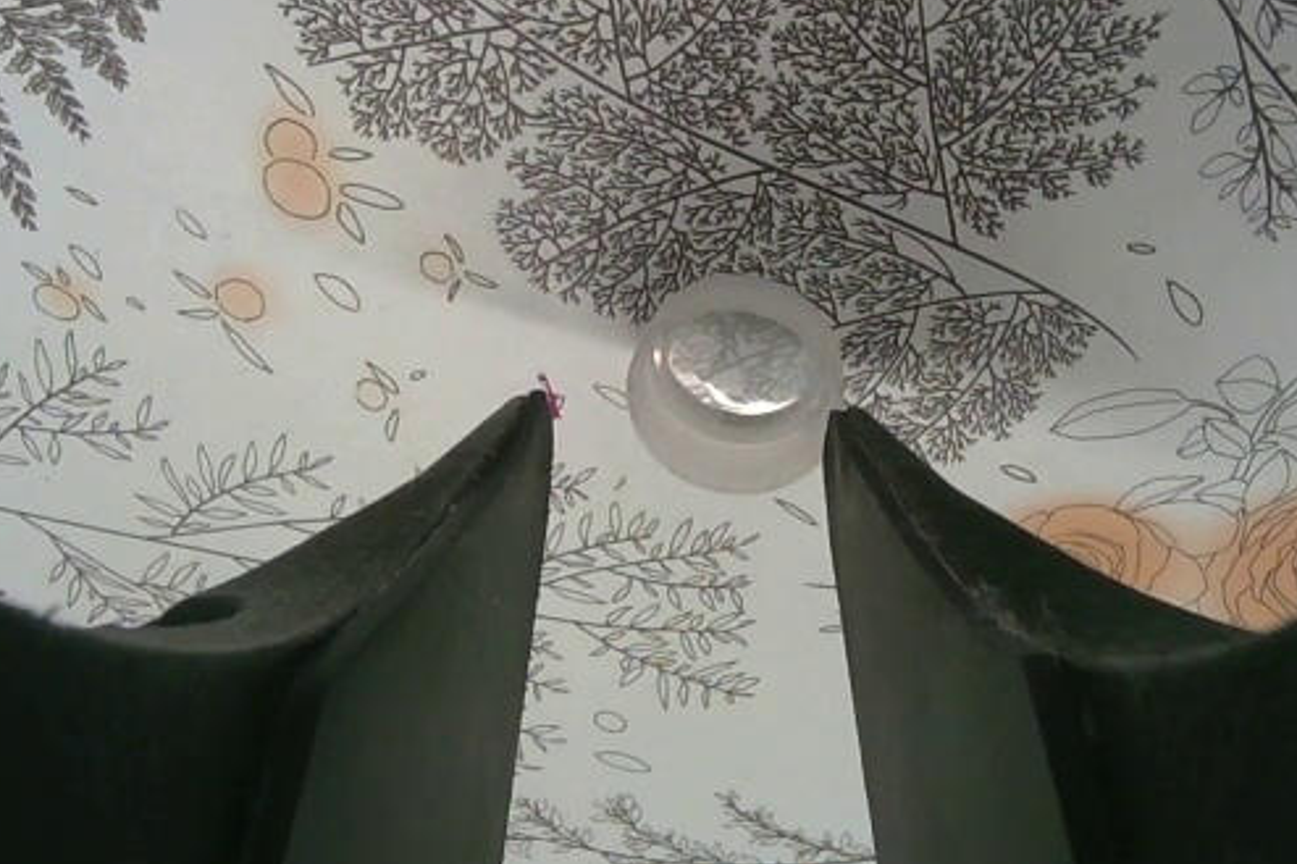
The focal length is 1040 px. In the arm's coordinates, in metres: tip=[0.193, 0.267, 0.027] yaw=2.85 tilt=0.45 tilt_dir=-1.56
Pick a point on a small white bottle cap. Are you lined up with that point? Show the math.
Small white bottle cap: at (736, 379)
Spot straight below the gripper: (700, 375)
Offset right in the image ≈ 0.005 m
Offset up in the image ≈ 0.000 m
Image right, in the arm's axes = (cos(yaw), sin(yaw)) = (cos(2.85), sin(2.85)) = (-0.958, 0.287)
Image up, in the arm's axes = (-sin(yaw), cos(yaw)) = (-0.287, -0.958)
Move = offset right · image right + offset up · image up = 0.005 · (-0.958, 0.287) + 0.000 · (-0.287, -0.958) = (-0.005, 0.001) m
New position = tip + move = (0.193, 0.267) + (-0.005, 0.001) = (0.188, 0.268) m
Length of the move = √((-0.005)² + 0.001²) = 0.005 m
Lined up (within 0.02 m)? 0.005 < 0.02, so yes
